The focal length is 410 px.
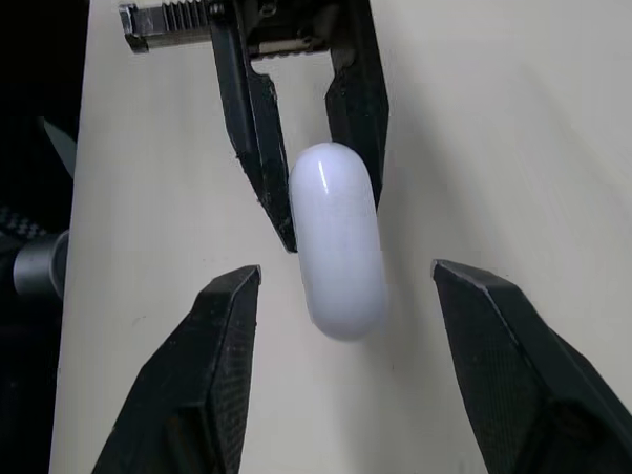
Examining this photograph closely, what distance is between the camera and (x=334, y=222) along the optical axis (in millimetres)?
97

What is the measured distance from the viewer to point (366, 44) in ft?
0.401

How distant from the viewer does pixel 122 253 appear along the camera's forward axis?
0.226 m

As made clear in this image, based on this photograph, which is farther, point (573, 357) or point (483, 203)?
point (483, 203)

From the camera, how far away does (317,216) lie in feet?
0.325

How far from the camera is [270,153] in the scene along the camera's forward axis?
11.1 cm

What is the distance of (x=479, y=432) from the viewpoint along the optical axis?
79 mm

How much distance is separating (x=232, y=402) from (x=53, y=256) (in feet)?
1.181

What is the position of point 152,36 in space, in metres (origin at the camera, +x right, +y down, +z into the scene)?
(-0.056, -0.069, 0.138)

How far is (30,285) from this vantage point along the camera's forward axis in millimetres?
348

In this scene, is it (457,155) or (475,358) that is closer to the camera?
(475,358)

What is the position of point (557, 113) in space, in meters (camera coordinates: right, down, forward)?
(0.141, -0.072, 0.236)

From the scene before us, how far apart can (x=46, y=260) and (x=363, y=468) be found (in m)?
0.324

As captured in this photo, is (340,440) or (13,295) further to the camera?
(13,295)

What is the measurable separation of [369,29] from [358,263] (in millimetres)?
74

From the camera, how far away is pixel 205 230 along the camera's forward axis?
22.7 centimetres

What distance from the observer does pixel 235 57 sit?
11.4 centimetres

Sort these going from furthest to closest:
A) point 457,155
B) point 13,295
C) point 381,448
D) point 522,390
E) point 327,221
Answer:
point 13,295 → point 457,155 → point 381,448 → point 327,221 → point 522,390

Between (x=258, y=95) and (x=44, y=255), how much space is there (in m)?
0.335

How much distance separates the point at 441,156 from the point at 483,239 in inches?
2.11

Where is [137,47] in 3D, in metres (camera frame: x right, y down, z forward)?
(-0.064, -0.068, 0.144)

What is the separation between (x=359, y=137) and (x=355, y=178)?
0.020m

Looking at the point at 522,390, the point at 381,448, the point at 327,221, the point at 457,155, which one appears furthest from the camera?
the point at 457,155
